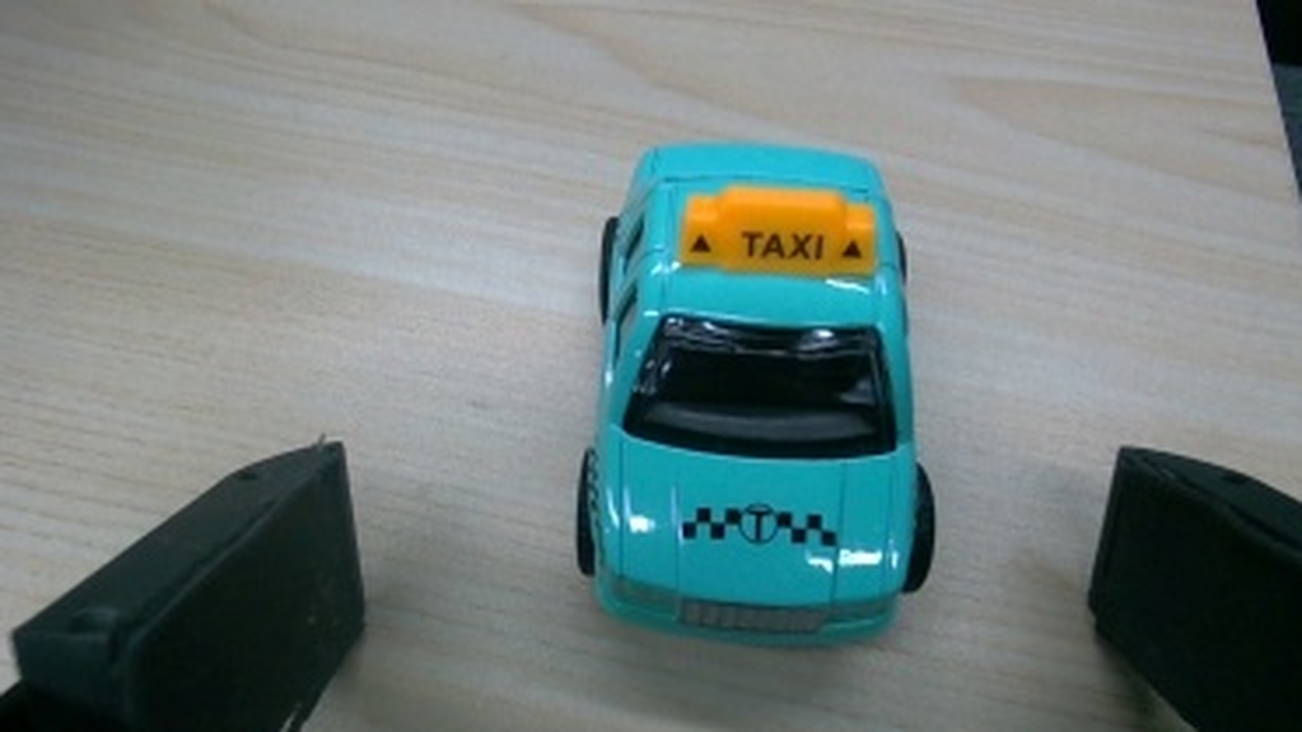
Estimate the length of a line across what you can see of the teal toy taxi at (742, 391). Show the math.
Actual size ≈ 3.3 cm
Endpoints: (605, 380), (912, 406)
Size in the image = √((912 − 605)² + (406 − 380)²) = 308 px
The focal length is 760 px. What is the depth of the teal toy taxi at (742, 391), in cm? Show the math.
Depth = focal length × actual size ÷ size in the image = 760 × 3.3 ÷ 308 = 8.1 cm
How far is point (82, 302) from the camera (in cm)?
12.1
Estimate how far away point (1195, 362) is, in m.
0.116
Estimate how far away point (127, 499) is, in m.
0.106
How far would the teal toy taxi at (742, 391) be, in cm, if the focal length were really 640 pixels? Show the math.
Depth = focal length × actual size ÷ size in the image = 640 × 3.3 ÷ 308 = 6.9 cm
